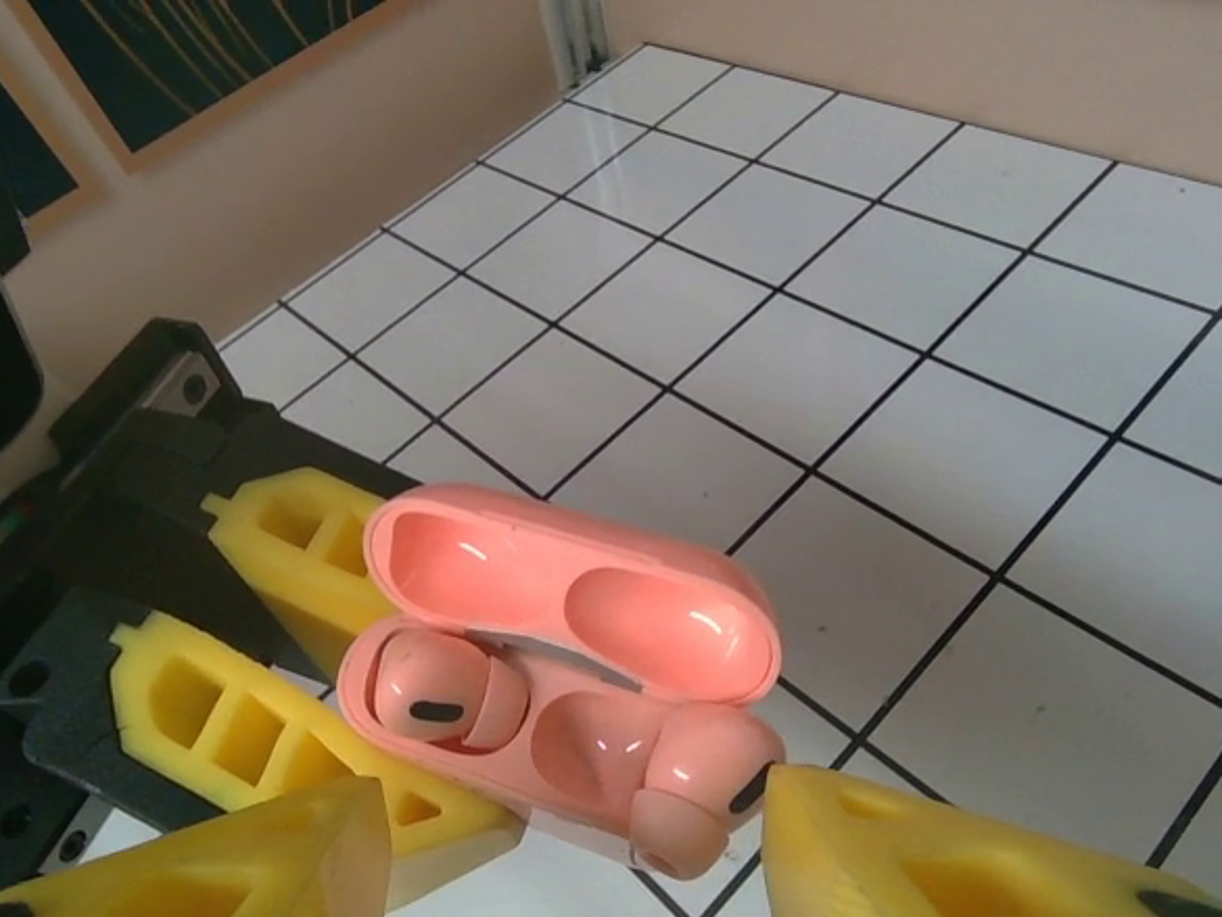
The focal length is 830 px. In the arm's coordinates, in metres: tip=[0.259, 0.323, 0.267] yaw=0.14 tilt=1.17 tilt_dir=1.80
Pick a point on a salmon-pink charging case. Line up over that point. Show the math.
Salmon-pink charging case: at (575, 627)
Where the gripper would land: (602, 865)
Error right in the image ≈ 0.000 m
Error up in the image ≈ 0.027 m
Image right, in the arm's axes = (cos(yaw), sin(yaw)) = (cos(0.14), sin(0.14)) = (0.990, 0.140)
Image up, in the arm's axes = (-sin(yaw), cos(yaw)) = (-0.140, 0.990)
Move = error right × image right + error up × image up = 0.000 × (0.990, 0.140) + 0.027 × (-0.140, 0.990) = (-0.004, 0.027) m
Target = tip + move = (0.259, 0.323) + (-0.004, 0.027) = (0.255, 0.350) m
Distance to move = √((-0.004)² + 0.027²) = 0.027 m
Lined up to begin with (within 0.02 m)? 0.027 ≥ 0.02, so no
